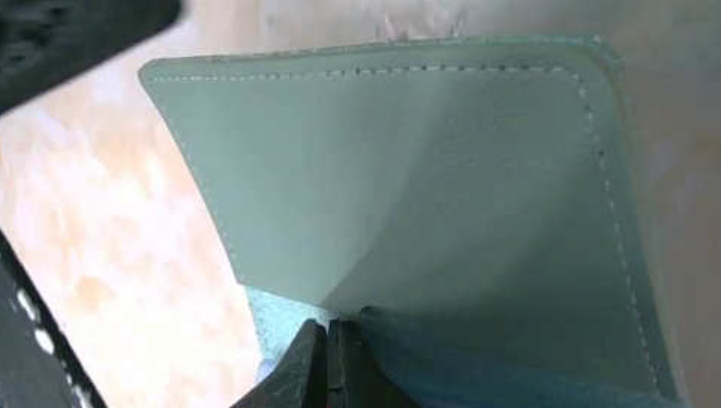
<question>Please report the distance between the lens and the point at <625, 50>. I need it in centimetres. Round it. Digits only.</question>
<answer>11</answer>
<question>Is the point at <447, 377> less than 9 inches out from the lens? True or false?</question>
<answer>true</answer>
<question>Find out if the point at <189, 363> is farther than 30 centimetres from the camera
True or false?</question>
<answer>false</answer>
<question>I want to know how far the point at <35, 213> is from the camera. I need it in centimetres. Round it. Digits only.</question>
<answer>23</answer>
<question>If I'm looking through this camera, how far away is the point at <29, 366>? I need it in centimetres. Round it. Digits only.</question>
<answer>25</answer>
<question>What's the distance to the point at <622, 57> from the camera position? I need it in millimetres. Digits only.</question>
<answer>110</answer>
